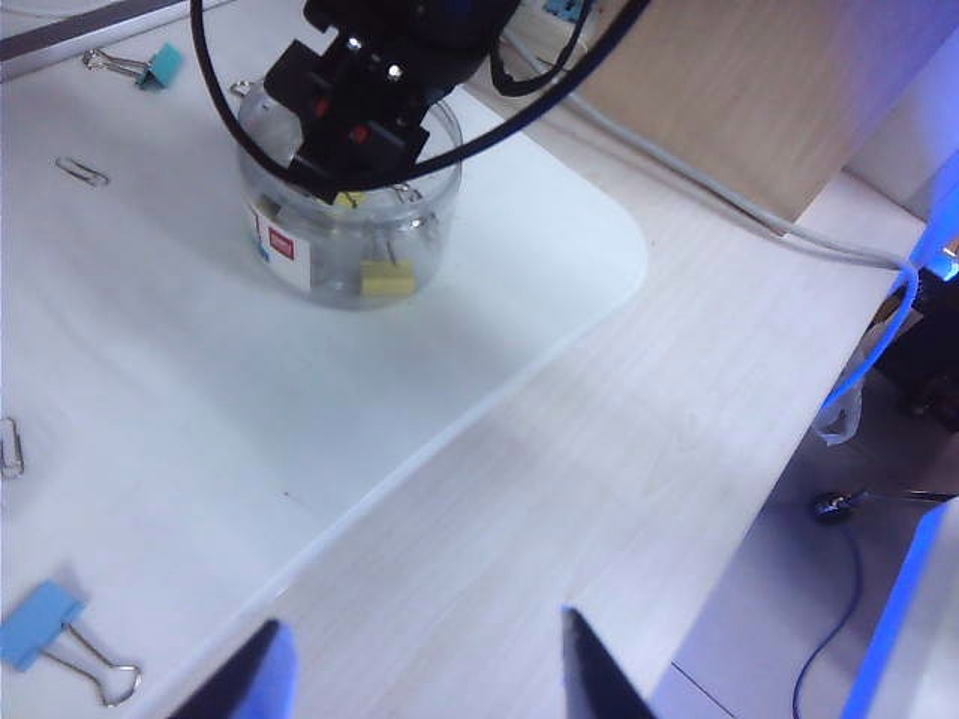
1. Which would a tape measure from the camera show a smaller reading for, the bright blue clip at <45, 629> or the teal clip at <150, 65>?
The bright blue clip
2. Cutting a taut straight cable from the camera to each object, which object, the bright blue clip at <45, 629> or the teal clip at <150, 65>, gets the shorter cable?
The bright blue clip
